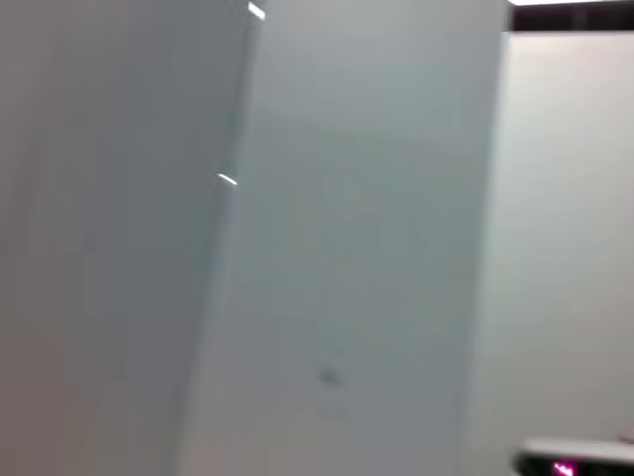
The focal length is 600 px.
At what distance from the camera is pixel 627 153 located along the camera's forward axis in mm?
2418

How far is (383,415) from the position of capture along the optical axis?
2.884 ft

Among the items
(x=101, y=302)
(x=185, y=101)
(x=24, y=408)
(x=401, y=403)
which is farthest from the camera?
(x=401, y=403)

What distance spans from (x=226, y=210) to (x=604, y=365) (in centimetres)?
188.8

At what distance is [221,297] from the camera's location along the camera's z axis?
3.041 feet

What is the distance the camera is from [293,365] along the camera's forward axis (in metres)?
0.903

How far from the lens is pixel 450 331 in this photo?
34.99 inches

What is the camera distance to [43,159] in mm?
538

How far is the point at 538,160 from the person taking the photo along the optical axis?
96.16 inches

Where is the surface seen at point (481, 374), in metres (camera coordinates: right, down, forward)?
(0.649, 0.504, 2.298)

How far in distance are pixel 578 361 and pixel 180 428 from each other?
1884 millimetres

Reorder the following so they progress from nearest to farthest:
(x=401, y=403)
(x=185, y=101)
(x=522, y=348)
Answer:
(x=185, y=101) < (x=401, y=403) < (x=522, y=348)

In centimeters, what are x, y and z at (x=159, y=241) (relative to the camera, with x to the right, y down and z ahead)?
(-18.1, 0.0, 73.0)

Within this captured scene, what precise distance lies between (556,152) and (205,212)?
1986mm

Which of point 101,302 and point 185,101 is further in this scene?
point 185,101

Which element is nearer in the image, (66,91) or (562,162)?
(66,91)

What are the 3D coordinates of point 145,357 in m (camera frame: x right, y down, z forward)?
(-0.197, 0.139, 0.724)

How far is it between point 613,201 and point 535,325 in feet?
1.912

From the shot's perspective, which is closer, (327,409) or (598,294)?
(327,409)

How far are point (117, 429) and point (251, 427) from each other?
256mm

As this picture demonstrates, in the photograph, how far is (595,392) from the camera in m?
2.266

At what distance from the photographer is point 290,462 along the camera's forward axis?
2.888 feet

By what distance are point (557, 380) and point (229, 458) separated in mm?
1754
